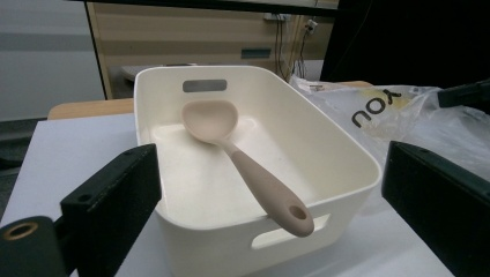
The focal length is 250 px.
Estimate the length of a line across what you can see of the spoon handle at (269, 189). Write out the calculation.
Physical size: about 1.9 cm
Edge pixels: (259, 201), (278, 181)
Size in the image = sqrt((278 - 259)^2 + (201 - 181)^2) = 28 px
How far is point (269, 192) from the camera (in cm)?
16.2
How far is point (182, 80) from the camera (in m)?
0.369
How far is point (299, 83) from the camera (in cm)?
56.2
